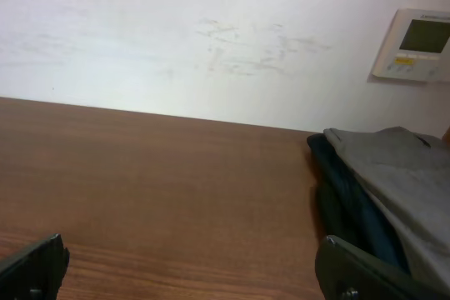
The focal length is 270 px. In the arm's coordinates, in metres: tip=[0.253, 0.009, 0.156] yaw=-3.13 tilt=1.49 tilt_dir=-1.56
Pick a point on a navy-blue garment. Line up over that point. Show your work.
Navy-blue garment: pixel (377, 230)
Spot straight below the gripper: below the image
Gap right in the image ≈ 0.237 m
Gap up in the image ≈ 0.170 m
Image right, in the arm's axes = (cos(yaw), sin(yaw)) = (cos(-3.13), sin(-3.13)) = (-1.000, -0.012)
Image up, in the arm's axes = (-sin(yaw), cos(yaw)) = (0.012, -1.000)
Move = gap right * image right + gap up * image up = 0.237 * (-1.000, -0.012) + 0.170 * (0.012, -1.000) = (-0.235, -0.173) m
Target = tip + move = (0.253, 0.009) + (-0.235, -0.173) = (0.018, -0.164) m
Length of the move = sqrt((-0.235)^2 + (-0.173)^2) = 0.292 m
Lined up before moving (within 0.02 m)? 0.292 >= 0.02, so no
